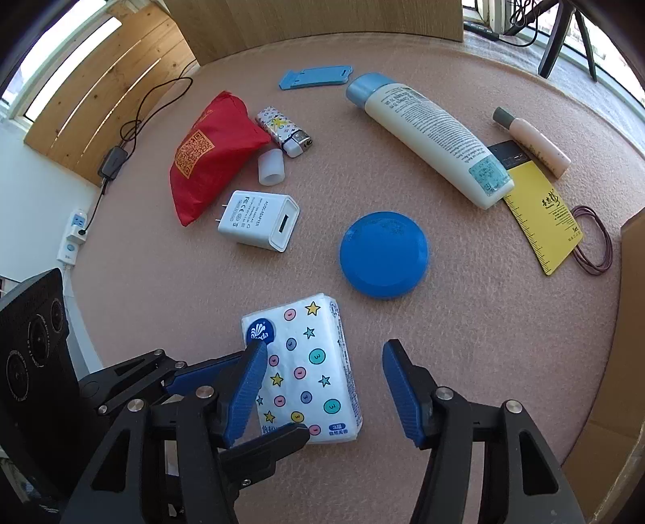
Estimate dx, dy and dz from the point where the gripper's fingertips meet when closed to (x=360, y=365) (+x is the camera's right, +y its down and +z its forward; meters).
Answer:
(0.019, 0.011, 0.004)

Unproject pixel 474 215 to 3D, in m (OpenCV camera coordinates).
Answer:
(0.093, -0.040, 0.130)

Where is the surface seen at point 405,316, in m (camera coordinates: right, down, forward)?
(0.045, 0.020, 0.131)

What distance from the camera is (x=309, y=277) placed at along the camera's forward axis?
0.155 m

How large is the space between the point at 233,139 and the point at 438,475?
0.732 ft

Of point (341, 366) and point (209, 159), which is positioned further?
point (209, 159)

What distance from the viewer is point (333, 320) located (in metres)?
0.120

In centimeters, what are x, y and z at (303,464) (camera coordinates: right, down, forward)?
(-1.3, 11.7, 12.6)

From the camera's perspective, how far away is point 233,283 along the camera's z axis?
0.172 metres

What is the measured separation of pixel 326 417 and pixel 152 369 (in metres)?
0.119

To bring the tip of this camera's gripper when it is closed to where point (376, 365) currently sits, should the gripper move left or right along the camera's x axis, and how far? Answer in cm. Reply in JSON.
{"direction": "right", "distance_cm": 2.8}

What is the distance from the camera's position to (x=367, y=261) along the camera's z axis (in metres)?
0.131

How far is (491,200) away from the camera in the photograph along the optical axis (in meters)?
0.114

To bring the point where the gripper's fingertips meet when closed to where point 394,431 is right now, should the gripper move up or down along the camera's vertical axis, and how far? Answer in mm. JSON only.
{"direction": "down", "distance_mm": 49}

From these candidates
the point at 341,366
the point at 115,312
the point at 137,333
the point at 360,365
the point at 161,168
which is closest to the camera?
the point at 341,366

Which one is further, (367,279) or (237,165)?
(237,165)

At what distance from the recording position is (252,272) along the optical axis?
6.66 inches

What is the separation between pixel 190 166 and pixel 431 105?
7.30 inches

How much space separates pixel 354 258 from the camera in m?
0.134

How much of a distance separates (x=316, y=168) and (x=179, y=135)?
0.257 metres

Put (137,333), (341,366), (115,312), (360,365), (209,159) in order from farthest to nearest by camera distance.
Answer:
(115,312) → (137,333) → (209,159) → (360,365) → (341,366)

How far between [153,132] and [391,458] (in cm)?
55.8

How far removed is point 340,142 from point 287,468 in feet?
0.784

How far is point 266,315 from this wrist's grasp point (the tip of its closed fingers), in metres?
0.036

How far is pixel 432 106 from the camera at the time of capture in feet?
0.421

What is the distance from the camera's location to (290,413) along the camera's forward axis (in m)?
0.111
